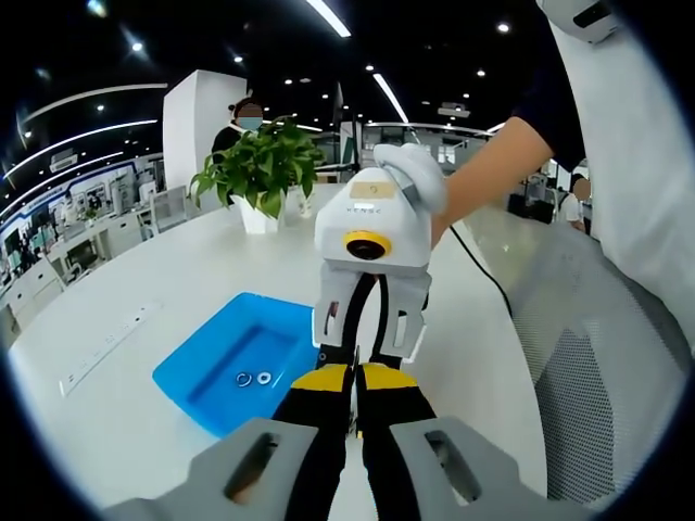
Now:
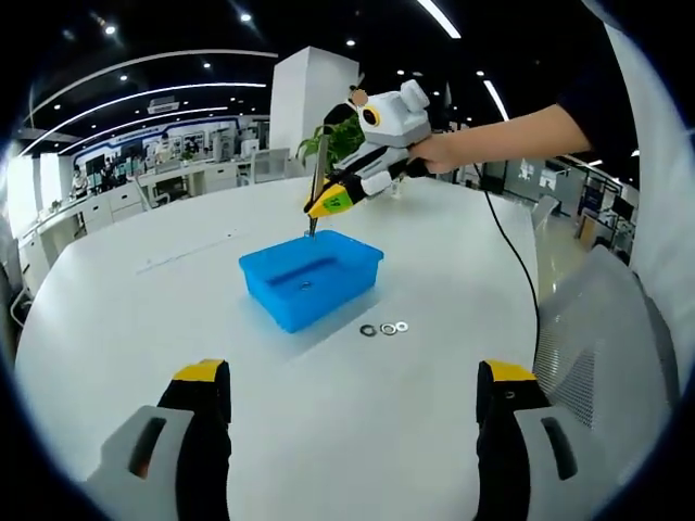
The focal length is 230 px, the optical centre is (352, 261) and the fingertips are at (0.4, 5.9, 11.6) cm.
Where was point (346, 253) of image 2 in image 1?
[273, 316]
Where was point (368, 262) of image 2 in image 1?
[303, 325]
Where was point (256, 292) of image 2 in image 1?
[186, 410]
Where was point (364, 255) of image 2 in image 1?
[294, 315]
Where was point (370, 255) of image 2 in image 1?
[302, 314]
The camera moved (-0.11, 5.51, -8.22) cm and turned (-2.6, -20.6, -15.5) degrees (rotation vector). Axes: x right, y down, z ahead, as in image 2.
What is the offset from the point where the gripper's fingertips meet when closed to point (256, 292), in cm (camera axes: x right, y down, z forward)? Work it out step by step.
Match in image 1: (186, 410)
Lens distortion: too large to triangulate
Estimated depth ≈ 26.4 cm
Right of the camera ≈ -11.7 cm
Down from the camera ≈ 3.8 cm
Offset = (right, down, depth) - fingertips = (-11.7, 3.8, 26.4) - (0.4, 5.9, 11.6) = (-12.1, -2.1, 14.8) cm
If I closed now, would that point be between the fingertips? no
